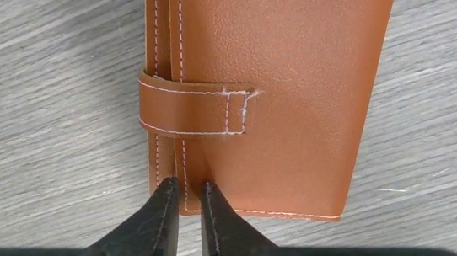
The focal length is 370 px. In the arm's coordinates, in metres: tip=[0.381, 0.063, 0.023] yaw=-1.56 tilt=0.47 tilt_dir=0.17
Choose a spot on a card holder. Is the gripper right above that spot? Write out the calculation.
Card holder: pixel (267, 13)
Spot straight below the gripper: (192, 174)
Gap right in the image ≈ 0.026 m
Gap up in the image ≈ 0.069 m
Image right, in the arm's axes = (cos(yaw), sin(yaw)) = (cos(-1.56), sin(-1.56)) = (0.011, -1.000)
Image up, in the arm's axes = (-sin(yaw), cos(yaw)) = (1.000, 0.011)
Move = gap right × image right + gap up × image up = 0.026 × (0.011, -1.000) + 0.069 × (1.000, 0.011) = (0.069, -0.025) m
Goal = tip + move = (0.381, 0.063) + (0.069, -0.025) = (0.450, 0.038) m
Length of the move = √(0.069² + (-0.025)²) = 0.073 m
Lined up (within 0.02 m)? 0.073 ≥ 0.02, so no
